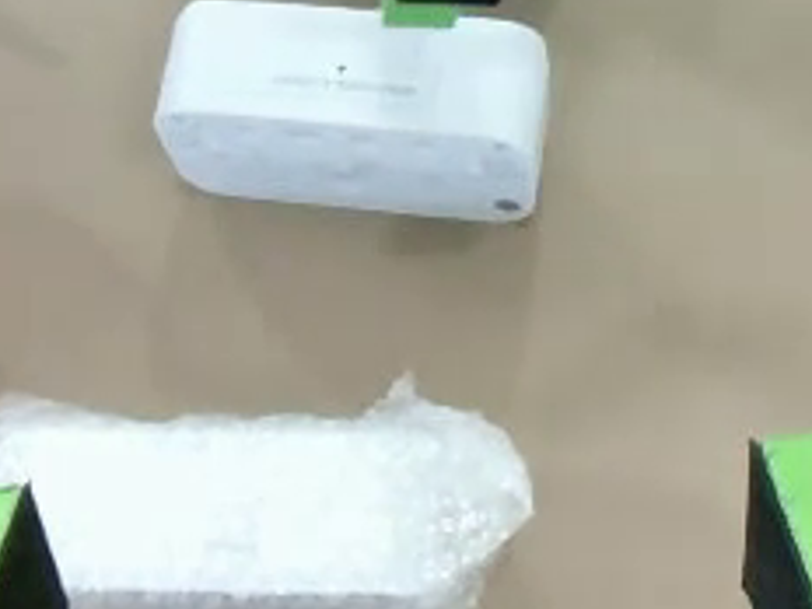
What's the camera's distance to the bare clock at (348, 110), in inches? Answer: Looks like 16.6 in.
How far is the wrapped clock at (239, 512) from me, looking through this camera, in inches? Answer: About 13.8 in from the camera.
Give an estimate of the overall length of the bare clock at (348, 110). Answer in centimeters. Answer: About 13.1 cm.
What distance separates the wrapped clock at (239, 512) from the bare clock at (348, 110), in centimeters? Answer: 13.9 cm
